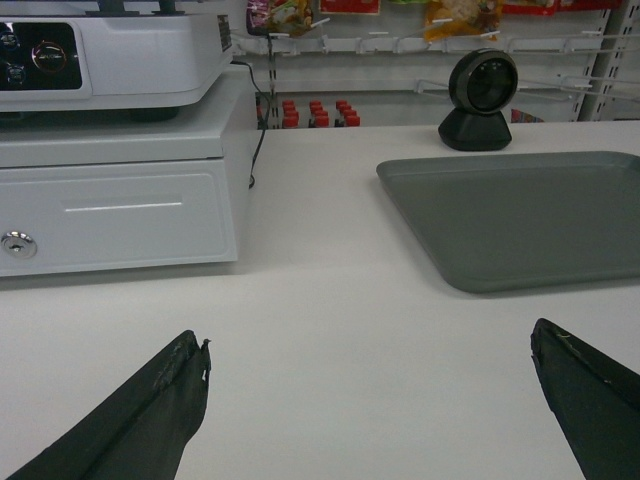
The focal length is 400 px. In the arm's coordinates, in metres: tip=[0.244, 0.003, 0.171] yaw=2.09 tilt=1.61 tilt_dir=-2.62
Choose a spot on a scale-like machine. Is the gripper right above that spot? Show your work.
Scale-like machine: at (111, 46)
Where the gripper would land: below the image
Error right in the image ≈ -0.136 m
Error up in the image ≈ 0.191 m
Image right, in the arm's axes = (cos(yaw), sin(yaw)) = (cos(2.09), sin(2.09)) = (-0.496, 0.868)
Image up, in the arm's axes = (-sin(yaw), cos(yaw)) = (-0.868, -0.496)
Move = error right × image right + error up × image up = -0.136 × (-0.496, 0.868) + 0.191 × (-0.868, -0.496) = (-0.098, -0.213) m
Goal = tip + move = (0.244, 0.003) + (-0.098, -0.213) = (0.146, -0.210) m
Distance to move = √((-0.098)² + (-0.213)²) = 0.234 m
Lined up (within 0.02 m)? 0.234 ≥ 0.02, so no
